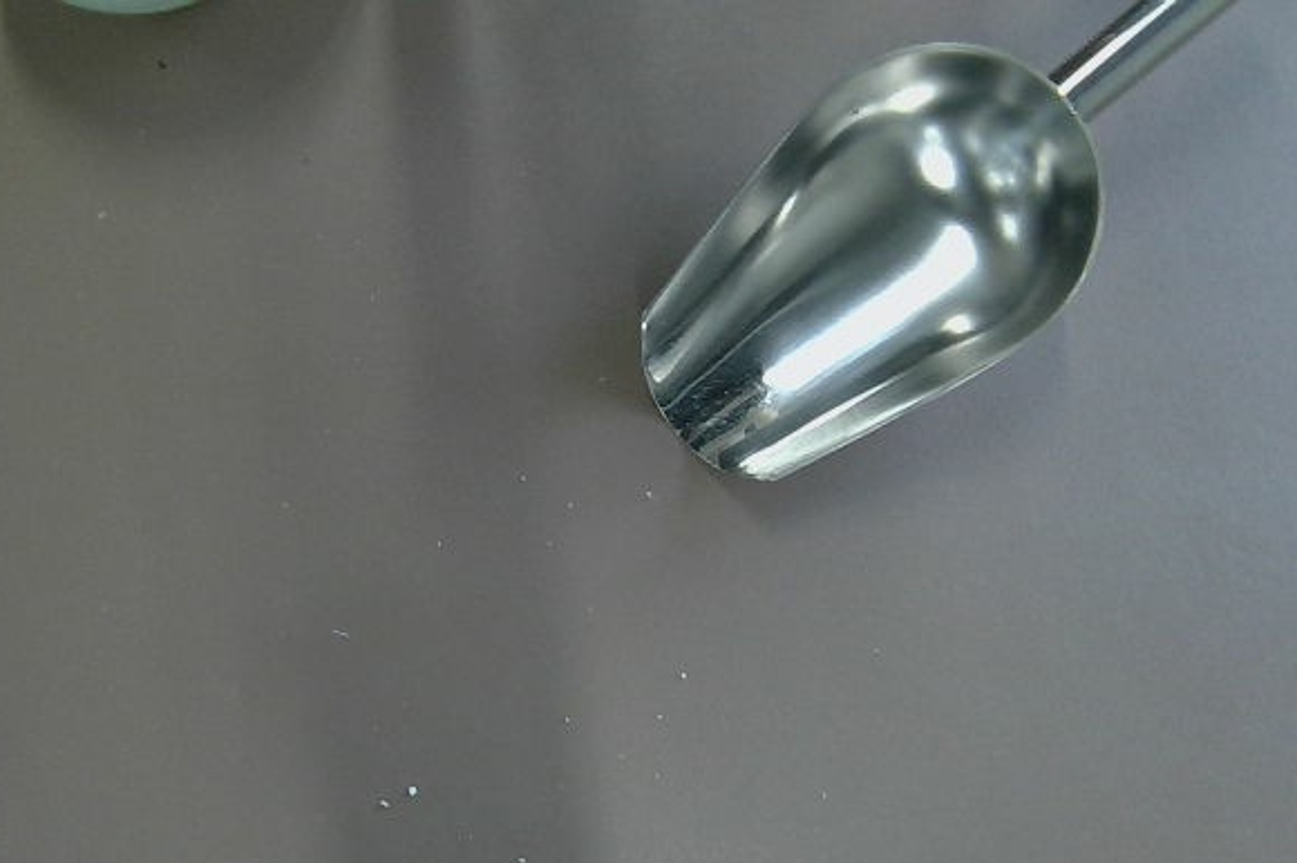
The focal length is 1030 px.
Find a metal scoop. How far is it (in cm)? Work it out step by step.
Pixel: (873, 258)
Opposite edges: (830, 93), (1052, 315)
Apparent size = √((1052 − 830)² + (315 − 93)²) = 314 px
Actual size ≈ 9.5 cm
Depth = focal length × actual size ÷ apparent size = 1030 × 9.5 ÷ 314 = 31.2 cm
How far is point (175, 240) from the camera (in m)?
0.371
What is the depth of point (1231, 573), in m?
0.337
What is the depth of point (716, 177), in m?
0.355
